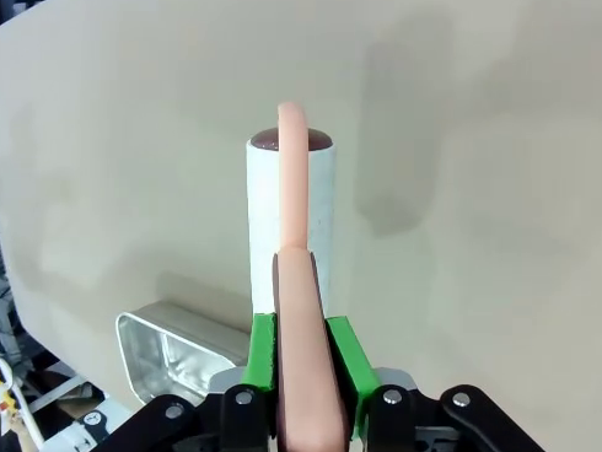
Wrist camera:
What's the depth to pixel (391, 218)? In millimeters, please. Depth: 310 millimeters.
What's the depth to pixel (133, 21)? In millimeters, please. Depth: 392 millimeters.
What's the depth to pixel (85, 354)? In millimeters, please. Depth: 646 millimeters.
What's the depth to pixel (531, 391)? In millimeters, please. Depth: 284 millimeters.
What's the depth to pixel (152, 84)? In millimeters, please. Depth: 399 millimeters.
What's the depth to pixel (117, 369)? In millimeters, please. Depth: 598 millimeters.
